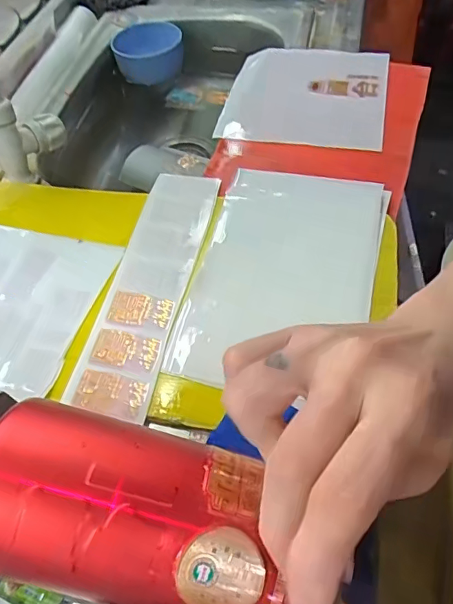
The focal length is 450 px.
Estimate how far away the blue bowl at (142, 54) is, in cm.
74.9
